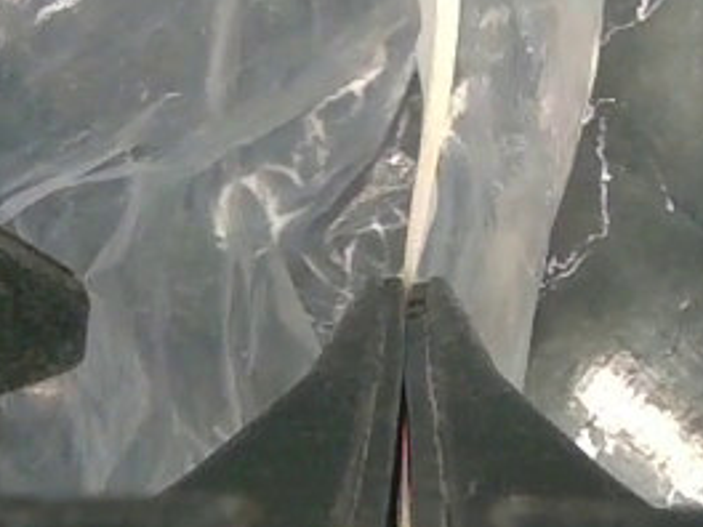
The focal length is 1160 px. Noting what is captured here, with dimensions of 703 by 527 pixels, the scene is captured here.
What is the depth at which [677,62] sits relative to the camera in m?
0.346

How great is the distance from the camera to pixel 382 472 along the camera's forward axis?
89 mm

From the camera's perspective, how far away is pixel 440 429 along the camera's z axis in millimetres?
96

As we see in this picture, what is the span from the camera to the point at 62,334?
0.143 m

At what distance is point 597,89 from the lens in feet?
1.165

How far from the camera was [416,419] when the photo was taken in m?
0.100

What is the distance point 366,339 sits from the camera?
0.398 ft

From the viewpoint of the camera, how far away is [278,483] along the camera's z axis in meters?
0.086
